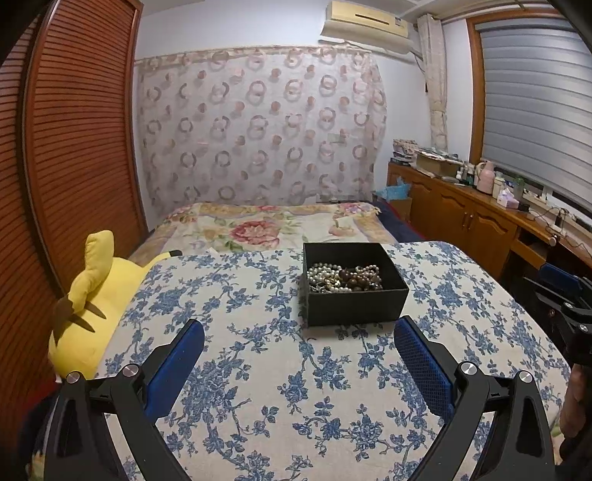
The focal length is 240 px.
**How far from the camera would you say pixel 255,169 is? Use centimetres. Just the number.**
206

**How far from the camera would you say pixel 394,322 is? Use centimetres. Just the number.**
29

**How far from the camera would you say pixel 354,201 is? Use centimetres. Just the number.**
232

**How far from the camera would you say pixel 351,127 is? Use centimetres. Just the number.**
200

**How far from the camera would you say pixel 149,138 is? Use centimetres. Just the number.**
172

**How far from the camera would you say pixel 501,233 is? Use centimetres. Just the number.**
100

